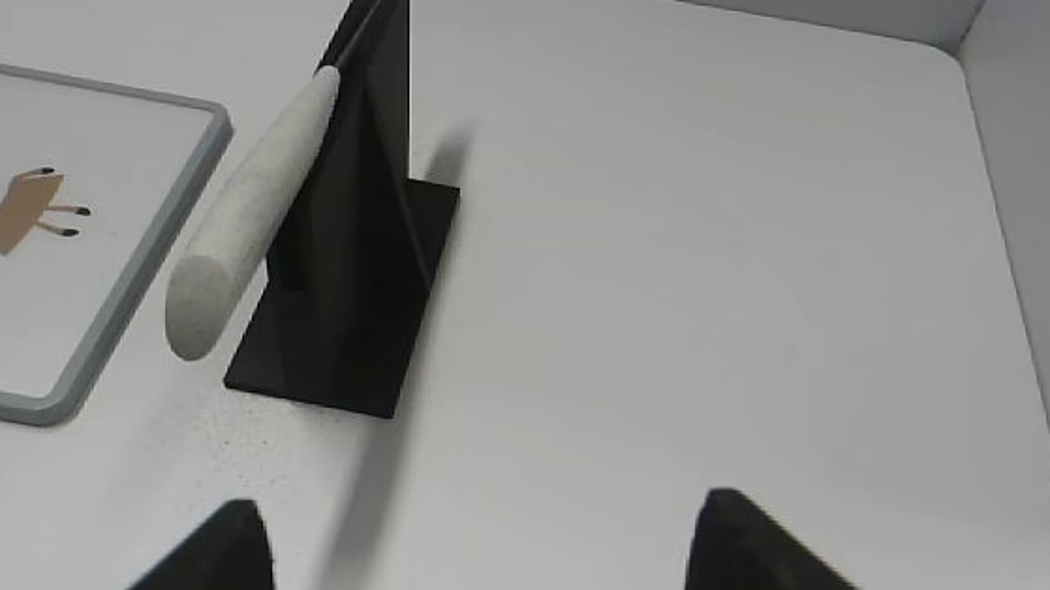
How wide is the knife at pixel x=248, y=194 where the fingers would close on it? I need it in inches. About 0.7 in across.
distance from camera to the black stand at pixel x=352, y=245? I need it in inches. Close to 15.6 in.
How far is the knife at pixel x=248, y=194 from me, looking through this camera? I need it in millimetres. Depth: 281 mm.
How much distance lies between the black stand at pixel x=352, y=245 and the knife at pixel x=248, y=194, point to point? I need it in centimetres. Close to 11.6 cm.
